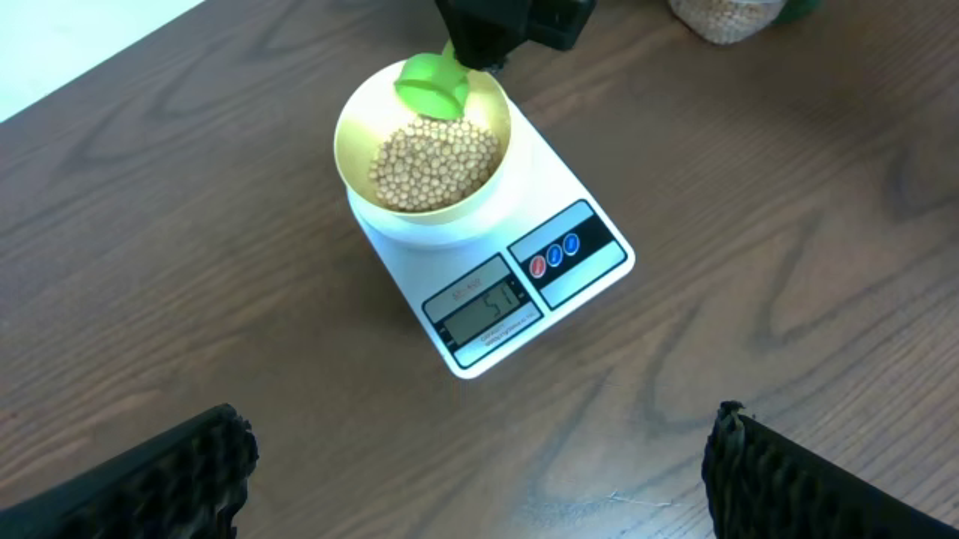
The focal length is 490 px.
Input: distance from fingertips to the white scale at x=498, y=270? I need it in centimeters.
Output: about 25 centimeters
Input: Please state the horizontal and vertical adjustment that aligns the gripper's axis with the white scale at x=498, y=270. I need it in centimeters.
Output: 1 centimeter right, 8 centimeters down
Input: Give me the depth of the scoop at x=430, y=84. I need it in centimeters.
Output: about 29 centimeters
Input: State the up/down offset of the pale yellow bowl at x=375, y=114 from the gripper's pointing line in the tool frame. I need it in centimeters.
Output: 2 centimeters up
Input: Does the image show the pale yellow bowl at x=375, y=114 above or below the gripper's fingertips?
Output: above
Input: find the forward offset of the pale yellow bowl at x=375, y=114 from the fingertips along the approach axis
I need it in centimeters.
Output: about 29 centimeters
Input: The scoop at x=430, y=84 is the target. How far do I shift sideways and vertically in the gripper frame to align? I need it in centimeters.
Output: 3 centimeters left / 4 centimeters up
